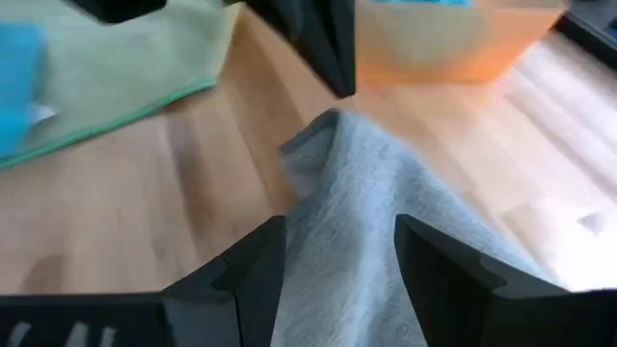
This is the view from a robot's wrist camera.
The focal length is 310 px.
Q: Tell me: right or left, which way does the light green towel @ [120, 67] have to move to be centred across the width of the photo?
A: right
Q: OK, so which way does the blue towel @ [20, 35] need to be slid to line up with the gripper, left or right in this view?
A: right
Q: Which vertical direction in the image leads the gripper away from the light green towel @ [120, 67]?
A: down
